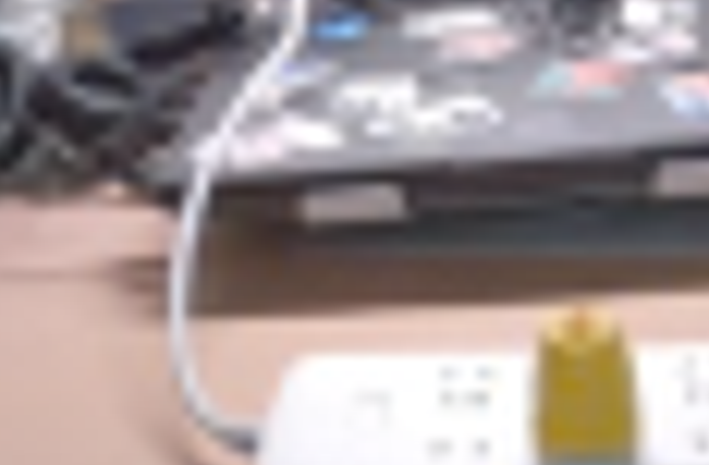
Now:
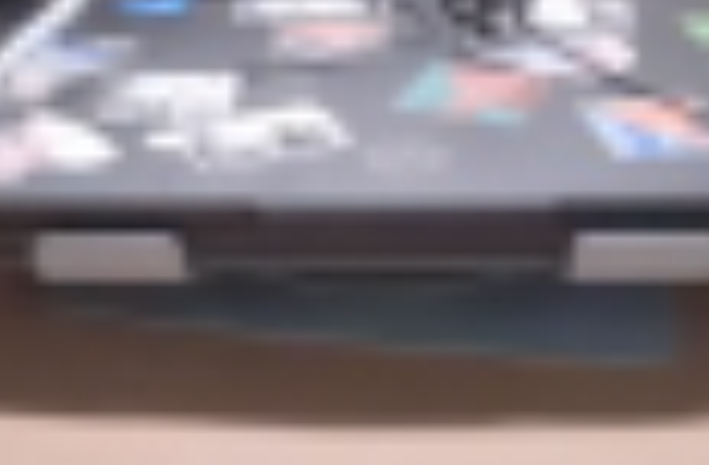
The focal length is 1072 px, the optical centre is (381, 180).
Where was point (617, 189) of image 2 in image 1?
[685, 134]
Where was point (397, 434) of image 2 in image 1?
[548, 305]
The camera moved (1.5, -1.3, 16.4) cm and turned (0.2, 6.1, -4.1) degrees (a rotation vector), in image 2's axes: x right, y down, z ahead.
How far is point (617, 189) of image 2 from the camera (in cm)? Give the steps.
In image 1: (685, 134)
Lens distortion: too large to triangulate
Depth by eye ≈ 30.0 cm
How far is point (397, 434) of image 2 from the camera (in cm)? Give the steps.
In image 1: (548, 305)
Lens distortion: small
Without the rotation = (548, 305) rotated by (-0.2, -6.1, 4.1) degrees = (423, 315)
Shift in y = 315 - 434 = -119 px
Pixels from centre = 315 - 180 = 135 px
Depth = (focal length * move down - pixels from centre * move ahead) / shift = (1072 * (-1.3) - 135 * 16.4) / (-119) = (-1393.6 - 2214) / (-119) = -3607.6 / (-119) = 30.3 cm
